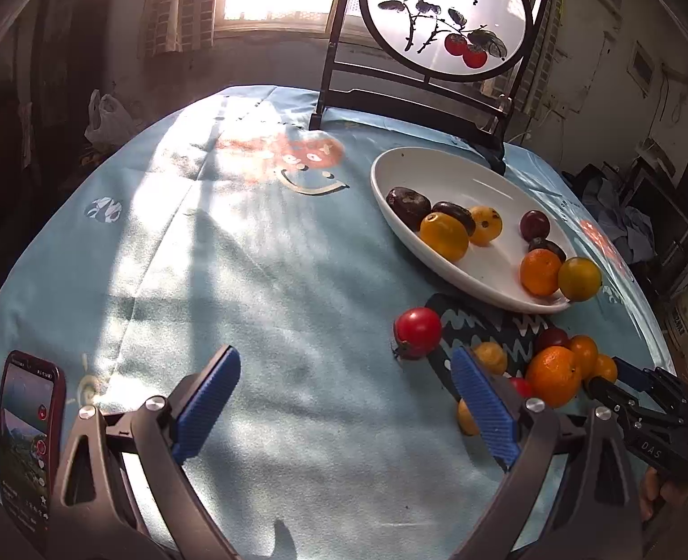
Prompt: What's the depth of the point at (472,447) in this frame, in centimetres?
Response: Roughly 13.0 centimetres from the viewpoint.

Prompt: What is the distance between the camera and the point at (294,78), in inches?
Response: 33.5 inches from the camera.

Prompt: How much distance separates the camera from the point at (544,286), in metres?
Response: It's 0.197 metres away.

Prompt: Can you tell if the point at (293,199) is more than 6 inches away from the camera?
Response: yes

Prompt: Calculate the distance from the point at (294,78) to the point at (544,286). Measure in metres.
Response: About 1.087 metres apart.

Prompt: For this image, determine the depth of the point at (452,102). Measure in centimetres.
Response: Estimated at 88.9 centimetres.

